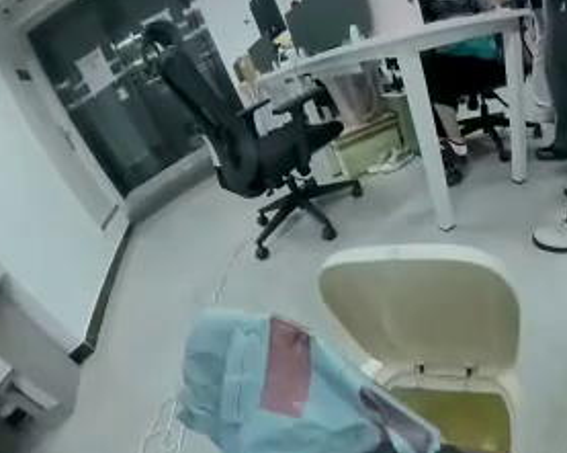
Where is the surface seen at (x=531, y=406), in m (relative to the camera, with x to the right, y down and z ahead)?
(0.547, 0.414, 0.473)

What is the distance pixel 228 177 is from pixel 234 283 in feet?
1.69

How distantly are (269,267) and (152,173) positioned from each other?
10.757ft

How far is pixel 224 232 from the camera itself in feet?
7.47

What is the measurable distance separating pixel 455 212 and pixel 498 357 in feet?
3.71

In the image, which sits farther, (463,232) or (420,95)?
(463,232)

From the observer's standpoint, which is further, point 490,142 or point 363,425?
point 490,142

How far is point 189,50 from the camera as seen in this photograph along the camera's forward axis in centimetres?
390.1

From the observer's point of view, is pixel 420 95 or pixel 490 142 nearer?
pixel 420 95

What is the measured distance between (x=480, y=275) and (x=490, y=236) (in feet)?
3.38

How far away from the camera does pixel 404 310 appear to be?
0.25m

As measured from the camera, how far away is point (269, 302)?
1.35 meters

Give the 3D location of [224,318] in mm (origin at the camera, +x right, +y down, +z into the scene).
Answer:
(-32, 46, 163)

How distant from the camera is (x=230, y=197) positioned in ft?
9.45

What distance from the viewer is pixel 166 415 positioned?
113.3 cm

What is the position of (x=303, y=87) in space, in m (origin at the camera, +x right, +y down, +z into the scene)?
(0.085, -0.841, 1.922)

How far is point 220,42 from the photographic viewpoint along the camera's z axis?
3.91m

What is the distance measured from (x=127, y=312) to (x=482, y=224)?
85.05 inches

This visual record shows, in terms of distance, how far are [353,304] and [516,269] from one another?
0.87 m

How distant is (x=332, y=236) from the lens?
1.50m

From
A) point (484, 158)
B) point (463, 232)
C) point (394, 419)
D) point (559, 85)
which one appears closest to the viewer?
point (394, 419)

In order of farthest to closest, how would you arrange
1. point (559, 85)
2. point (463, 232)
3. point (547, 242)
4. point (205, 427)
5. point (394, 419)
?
point (463, 232)
point (547, 242)
point (559, 85)
point (205, 427)
point (394, 419)

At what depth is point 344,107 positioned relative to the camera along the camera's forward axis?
1936 mm
